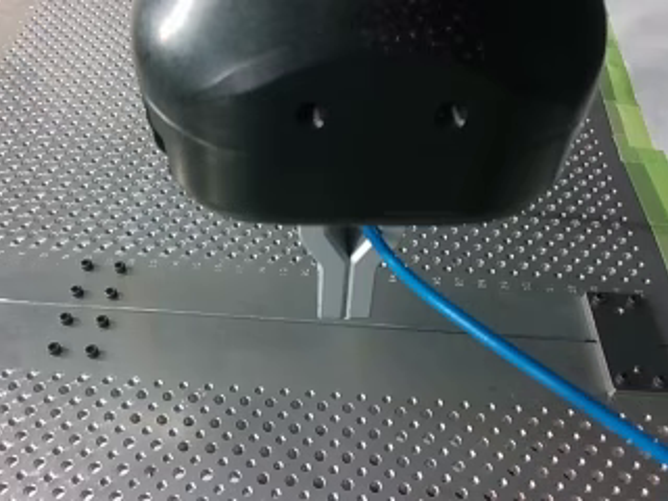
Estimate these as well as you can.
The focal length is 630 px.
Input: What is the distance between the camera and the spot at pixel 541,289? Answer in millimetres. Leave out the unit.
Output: 582
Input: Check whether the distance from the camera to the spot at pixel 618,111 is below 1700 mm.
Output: yes
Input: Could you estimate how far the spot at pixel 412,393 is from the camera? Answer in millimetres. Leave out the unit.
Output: 499
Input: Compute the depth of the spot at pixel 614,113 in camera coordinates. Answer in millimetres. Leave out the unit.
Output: 772
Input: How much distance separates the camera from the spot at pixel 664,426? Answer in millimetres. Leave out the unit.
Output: 496
